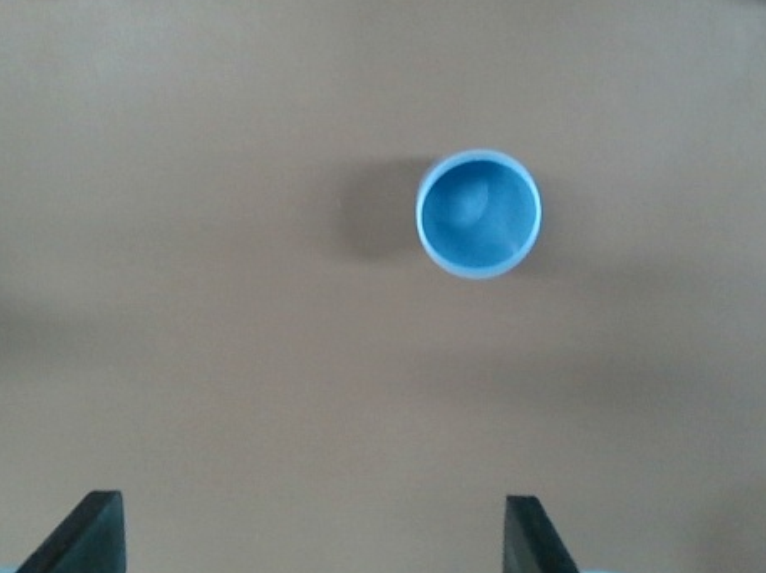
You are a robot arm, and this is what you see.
- the cup @ (480, 198) distance along gripper axis: 35 cm
- sideways and up-down gripper shift to the cup @ (480, 198): right 10 cm, up 8 cm
